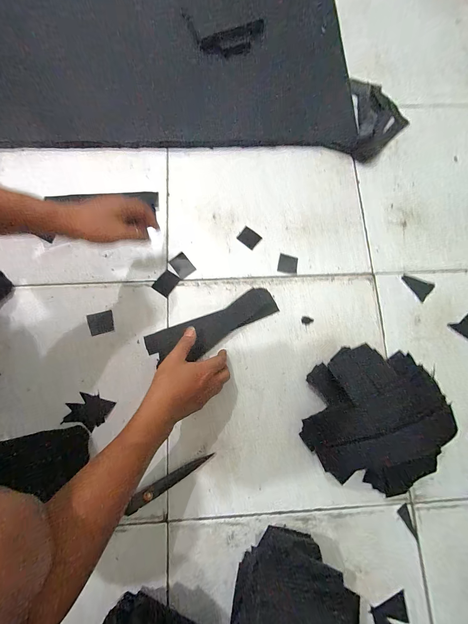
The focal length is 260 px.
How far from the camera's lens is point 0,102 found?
105.8 cm

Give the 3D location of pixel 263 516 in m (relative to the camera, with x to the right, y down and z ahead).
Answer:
(0.046, 0.327, 0.418)

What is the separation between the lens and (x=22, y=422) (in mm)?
424

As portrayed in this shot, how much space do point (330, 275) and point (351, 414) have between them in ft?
0.82

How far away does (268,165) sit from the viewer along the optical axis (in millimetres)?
537

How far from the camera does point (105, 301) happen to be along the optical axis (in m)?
0.48

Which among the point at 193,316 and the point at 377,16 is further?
the point at 377,16

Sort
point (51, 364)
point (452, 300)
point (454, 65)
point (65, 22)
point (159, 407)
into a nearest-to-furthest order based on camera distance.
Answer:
point (159, 407), point (51, 364), point (452, 300), point (454, 65), point (65, 22)

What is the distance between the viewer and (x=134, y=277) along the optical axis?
0.49 metres

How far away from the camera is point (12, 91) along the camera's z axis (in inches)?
41.33

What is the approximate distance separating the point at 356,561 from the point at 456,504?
0.19 metres

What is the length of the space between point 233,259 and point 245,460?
0.36m

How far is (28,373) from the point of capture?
0.45m

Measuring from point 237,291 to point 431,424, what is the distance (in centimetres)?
37.1

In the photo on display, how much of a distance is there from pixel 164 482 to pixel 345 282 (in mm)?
469

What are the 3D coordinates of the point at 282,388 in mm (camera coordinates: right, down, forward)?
(84, 132, 455)

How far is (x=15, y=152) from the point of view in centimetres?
53.3

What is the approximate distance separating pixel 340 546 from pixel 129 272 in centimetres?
57.9

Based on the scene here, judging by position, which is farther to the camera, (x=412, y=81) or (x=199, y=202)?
(x=412, y=81)

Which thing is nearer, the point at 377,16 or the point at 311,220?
the point at 311,220

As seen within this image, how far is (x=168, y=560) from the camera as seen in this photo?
405 millimetres

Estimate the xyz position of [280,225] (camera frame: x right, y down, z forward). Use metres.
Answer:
(0.092, -0.172, 0.518)

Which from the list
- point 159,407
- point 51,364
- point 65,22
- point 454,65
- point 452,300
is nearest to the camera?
point 159,407
